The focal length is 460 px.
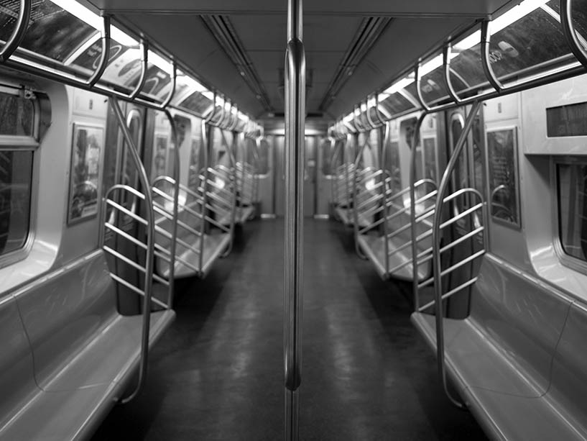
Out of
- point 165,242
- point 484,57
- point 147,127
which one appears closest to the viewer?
point 484,57

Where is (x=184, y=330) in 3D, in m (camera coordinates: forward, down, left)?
(4.45, 1.07, 1.07)

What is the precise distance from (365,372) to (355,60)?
255cm

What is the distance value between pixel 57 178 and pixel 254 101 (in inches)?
171

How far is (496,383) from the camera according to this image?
2686 millimetres

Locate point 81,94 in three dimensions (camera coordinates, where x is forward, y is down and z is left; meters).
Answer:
(3.19, -0.88, 1.48)

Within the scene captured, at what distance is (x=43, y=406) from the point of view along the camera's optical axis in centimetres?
245

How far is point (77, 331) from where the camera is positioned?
318 centimetres

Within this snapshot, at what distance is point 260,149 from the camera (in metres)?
12.1

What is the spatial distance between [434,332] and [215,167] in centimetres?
546

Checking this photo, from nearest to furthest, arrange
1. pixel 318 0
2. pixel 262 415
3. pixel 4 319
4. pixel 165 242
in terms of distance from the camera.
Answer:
pixel 318 0, pixel 4 319, pixel 262 415, pixel 165 242

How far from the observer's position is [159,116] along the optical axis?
5.57 metres

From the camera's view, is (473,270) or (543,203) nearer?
(543,203)

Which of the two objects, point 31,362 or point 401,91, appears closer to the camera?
point 31,362

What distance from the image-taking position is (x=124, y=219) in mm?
4286

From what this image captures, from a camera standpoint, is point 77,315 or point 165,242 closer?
point 77,315

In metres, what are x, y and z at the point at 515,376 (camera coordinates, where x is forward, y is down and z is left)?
(2.79, 0.96, -1.36)

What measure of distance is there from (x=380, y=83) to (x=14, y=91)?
9.59 feet

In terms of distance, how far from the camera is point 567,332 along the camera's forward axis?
7.88 ft

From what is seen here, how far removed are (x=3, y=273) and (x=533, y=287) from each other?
3.18 m

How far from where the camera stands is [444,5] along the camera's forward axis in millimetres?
1732

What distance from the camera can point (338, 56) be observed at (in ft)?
12.2

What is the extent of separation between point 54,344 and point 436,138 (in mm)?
3760
